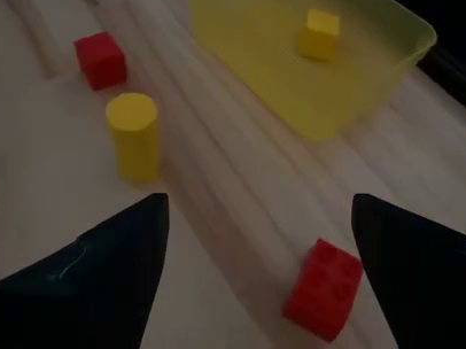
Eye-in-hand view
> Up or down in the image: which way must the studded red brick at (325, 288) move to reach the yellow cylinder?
up
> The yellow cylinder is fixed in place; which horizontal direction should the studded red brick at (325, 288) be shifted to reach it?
left
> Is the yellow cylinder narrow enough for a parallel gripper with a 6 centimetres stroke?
Yes.
